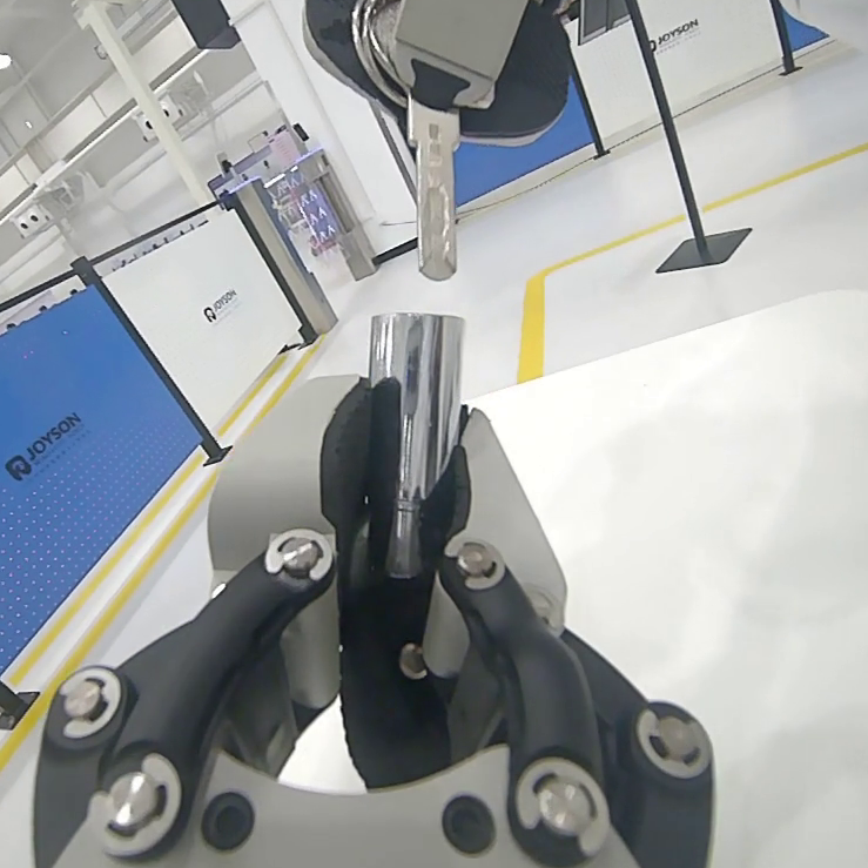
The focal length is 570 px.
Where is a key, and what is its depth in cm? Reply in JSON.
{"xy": [437, 201], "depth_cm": 10.8}
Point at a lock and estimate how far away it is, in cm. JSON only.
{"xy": [418, 362], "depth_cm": 10.5}
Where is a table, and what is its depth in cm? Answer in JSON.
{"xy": [807, 560], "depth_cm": 34.3}
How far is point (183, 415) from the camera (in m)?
2.948
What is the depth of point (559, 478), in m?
0.530
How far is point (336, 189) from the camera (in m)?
4.942
